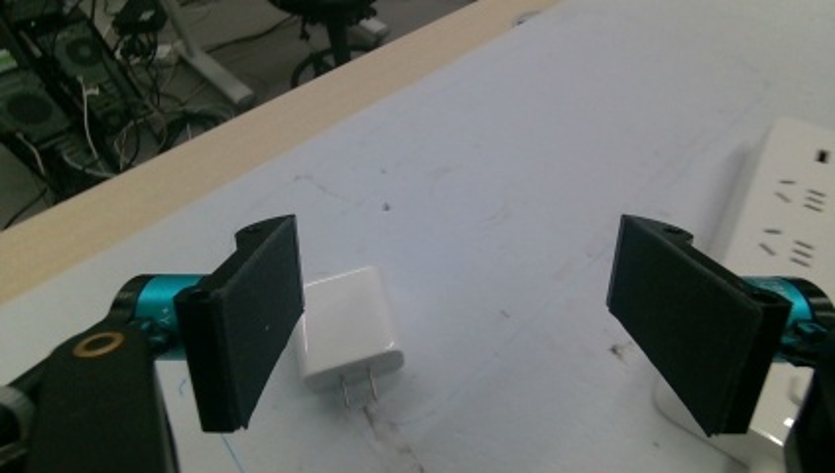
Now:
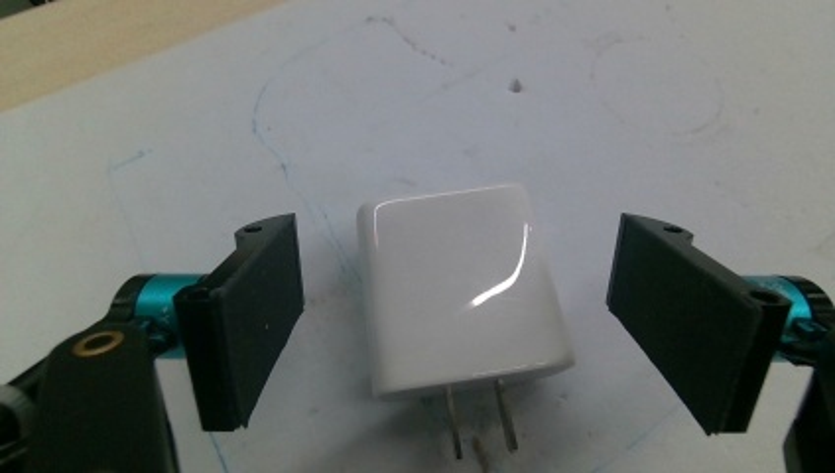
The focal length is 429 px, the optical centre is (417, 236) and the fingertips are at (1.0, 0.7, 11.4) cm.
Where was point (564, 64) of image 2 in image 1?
[415, 189]
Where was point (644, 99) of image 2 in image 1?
[462, 204]
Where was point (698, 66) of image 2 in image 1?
[493, 180]
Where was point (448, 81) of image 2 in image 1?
[345, 209]
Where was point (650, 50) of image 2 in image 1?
[466, 174]
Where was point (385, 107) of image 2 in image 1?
[308, 230]
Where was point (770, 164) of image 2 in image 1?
[532, 232]
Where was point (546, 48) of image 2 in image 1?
[404, 181]
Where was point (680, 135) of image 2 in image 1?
[481, 222]
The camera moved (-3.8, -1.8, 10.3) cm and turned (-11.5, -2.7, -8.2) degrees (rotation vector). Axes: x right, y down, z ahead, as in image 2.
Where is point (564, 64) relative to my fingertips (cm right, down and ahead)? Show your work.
Match in image 1: (415, 189)
Lens distortion: small
With the camera's turn undone = (415, 189) rotated by (11.5, 2.7, 8.2) degrees = (449, 101)
Disparity in x = 449 - 564 = -115 px
Pixels from centre = 449 - 417 = 32 px
Depth = (focal length · move right - pixels from centre · move ahead) / disparity = (429 · (-3.8) - 32 · 10.3) / (-115) = (-1630.2 - 329.6) / (-115) = -1959.8 / (-115) = 17.0 cm
Right of the camera = (x - centre x) · depth / focal length = (564 - 417) · 17.0 / 429 = 5.8 cm
Down from the camera = (y - centre y) · depth / focal length = (64 - 236) · 17.0 / 429 = -6.8 cm
From the fingertips = (right, down, depth) - fingertips = (5.8, -6.8, 17.0) - (1.0, 0.7, 11.4) = (4.8, -7.5, 5.6) cm
Would the fingertips close on that exact spot? no
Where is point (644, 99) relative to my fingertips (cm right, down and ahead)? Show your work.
Match in image 1: (462, 204)
Lens distortion: small
With the camera's turn undone = (462, 204) rotated by (11.5, 2.7, 8.2) degrees = (495, 123)
Disparity in x = 495 - 644 = -149 px
Pixels from centre = 495 - 417 = 78 px
Depth = (focal length · move right - pixels from centre · move ahead) / disparity = (429 · (-3.8) - 78 · 10.3) / (-149) = (-1630.2 - 803.4) / (-149) = -2433.6 / (-149) = 16.3 cm
Right of the camera = (x - centre x) · depth / focal length = (644 - 417) · 16.3 / 429 = 8.6 cm
Down from the camera = (y - centre y) · depth / focal length = (99 - 236) · 16.3 / 429 = -5.2 cm
From the fingertips = (right, down, depth) - fingertips = (8.6, -5.2, 16.3) - (1.0, 0.7, 11.4) = (7.6, -5.9, 4.9) cm
Would the fingertips close on that exact spot? no
